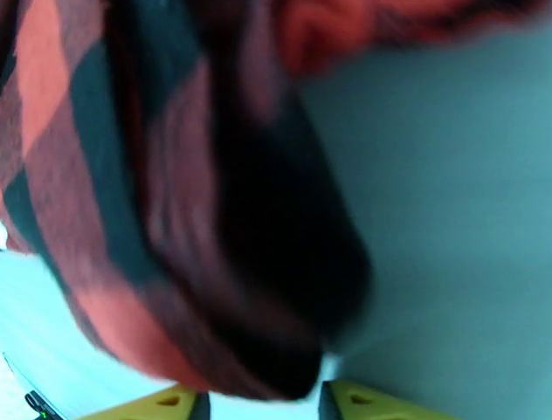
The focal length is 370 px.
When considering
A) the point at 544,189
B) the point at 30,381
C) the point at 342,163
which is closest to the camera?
the point at 544,189

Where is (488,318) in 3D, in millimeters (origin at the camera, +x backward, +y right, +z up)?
(-63, 44, -22)

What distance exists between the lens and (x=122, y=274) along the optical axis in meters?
0.062

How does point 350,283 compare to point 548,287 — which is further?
point 350,283

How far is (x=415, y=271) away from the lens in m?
0.070

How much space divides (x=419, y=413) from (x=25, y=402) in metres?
0.905

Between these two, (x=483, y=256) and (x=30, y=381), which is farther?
(x=30, y=381)

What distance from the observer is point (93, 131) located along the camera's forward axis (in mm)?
59

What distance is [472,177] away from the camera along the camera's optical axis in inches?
2.29

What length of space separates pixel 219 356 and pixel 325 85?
55 mm

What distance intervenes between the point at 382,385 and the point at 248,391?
0.036 m

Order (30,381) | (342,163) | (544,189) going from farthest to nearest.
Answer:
1. (30,381)
2. (342,163)
3. (544,189)

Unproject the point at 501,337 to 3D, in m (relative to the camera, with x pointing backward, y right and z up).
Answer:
(-0.062, 0.048, -0.027)

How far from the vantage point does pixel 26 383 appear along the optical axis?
0.498 m

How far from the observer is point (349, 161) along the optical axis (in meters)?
0.071

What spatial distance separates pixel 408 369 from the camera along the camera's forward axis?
0.253ft

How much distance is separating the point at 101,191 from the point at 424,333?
0.072m

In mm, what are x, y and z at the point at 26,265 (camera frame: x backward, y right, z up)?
(-209, -174, -38)

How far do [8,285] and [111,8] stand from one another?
34.4 cm

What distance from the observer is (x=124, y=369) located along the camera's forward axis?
165 mm

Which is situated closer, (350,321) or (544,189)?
(544,189)

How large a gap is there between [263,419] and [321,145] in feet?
0.321

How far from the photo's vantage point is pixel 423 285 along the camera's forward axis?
7.0 centimetres
